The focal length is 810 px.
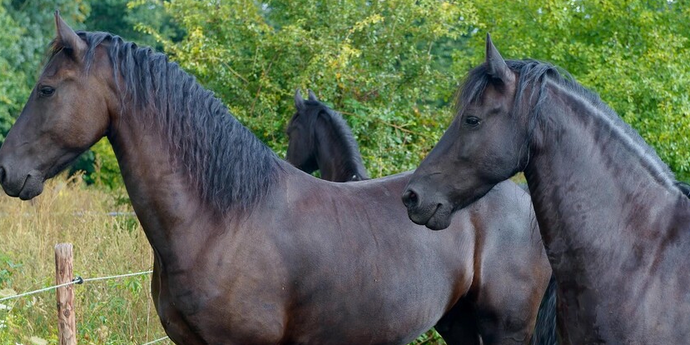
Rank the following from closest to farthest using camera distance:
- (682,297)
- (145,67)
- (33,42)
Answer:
(682,297), (145,67), (33,42)

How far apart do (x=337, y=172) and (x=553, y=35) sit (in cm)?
837

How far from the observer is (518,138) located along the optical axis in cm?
312

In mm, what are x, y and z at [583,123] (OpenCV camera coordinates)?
(934, -191, 3171)

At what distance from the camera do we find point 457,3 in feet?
35.7

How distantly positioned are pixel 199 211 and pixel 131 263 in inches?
140

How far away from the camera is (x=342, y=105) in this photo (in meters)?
9.47

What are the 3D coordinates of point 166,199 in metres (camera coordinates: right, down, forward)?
(-0.84, 0.13, 3.77)

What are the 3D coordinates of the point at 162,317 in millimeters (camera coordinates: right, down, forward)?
(-861, 686, 3817)

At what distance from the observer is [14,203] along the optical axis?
8871 mm

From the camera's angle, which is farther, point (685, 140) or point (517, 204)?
point (685, 140)

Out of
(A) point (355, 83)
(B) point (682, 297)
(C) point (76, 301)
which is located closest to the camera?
(B) point (682, 297)

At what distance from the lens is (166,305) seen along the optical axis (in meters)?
3.75

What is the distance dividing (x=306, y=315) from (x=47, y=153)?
1436 mm

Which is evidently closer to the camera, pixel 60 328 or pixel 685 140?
pixel 60 328

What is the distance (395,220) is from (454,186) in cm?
121

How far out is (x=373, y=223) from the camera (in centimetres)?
430

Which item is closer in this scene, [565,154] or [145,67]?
[565,154]

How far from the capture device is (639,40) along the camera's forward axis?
13454mm

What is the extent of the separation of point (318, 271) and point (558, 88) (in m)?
1.51

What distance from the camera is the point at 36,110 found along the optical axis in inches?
143

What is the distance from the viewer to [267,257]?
3846 mm

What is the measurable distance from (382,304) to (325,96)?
17.5ft
